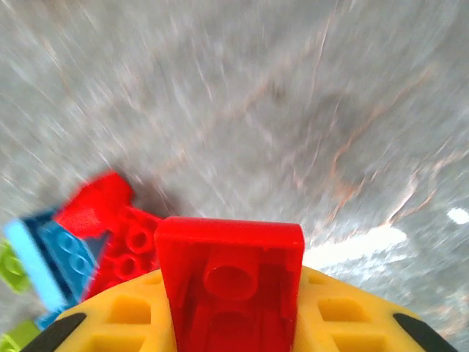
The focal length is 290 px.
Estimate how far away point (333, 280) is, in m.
0.080
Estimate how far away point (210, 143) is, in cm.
16.8
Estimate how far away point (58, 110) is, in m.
0.196
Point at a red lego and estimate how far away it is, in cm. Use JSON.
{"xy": [231, 271], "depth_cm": 6.5}
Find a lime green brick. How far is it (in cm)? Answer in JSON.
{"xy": [12, 273], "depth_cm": 20.8}
